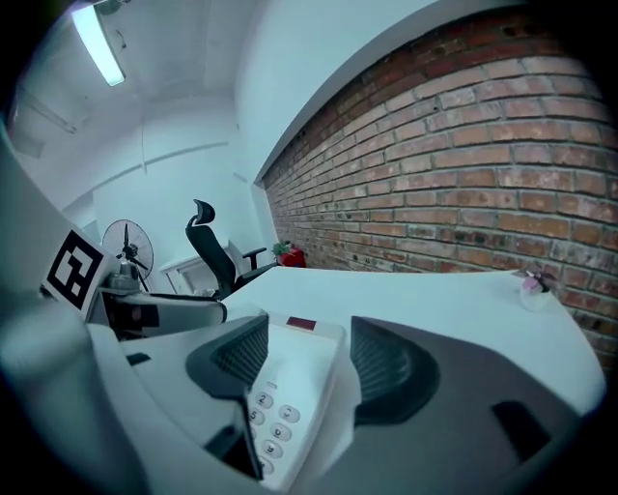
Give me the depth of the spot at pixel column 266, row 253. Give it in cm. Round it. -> Approximately 205 centimetres
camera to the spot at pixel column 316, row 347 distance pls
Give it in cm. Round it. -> Approximately 13 centimetres
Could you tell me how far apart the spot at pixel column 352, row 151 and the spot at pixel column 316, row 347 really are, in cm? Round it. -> Approximately 71 centimetres
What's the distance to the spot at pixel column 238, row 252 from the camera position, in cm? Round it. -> Approximately 194 centimetres
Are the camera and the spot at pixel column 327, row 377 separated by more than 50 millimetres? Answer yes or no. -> Yes
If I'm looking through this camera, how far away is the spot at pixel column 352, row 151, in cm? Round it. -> Approximately 57 centimetres
